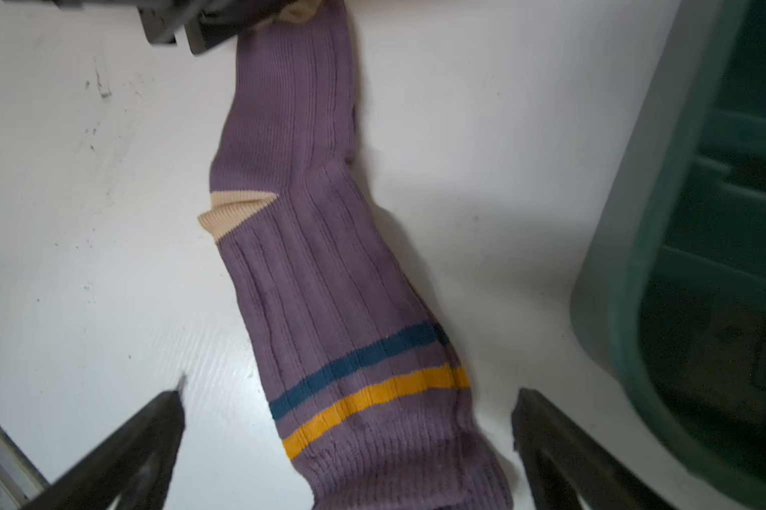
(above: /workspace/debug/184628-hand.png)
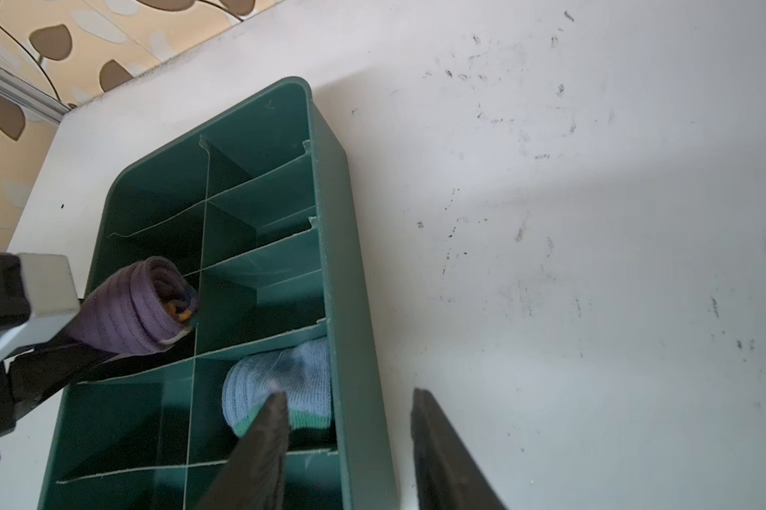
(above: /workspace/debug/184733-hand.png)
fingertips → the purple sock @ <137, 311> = 17 cm
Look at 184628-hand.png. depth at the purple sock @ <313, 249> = 19 cm
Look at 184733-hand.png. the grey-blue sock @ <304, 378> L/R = Left
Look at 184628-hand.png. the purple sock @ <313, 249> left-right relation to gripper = Left
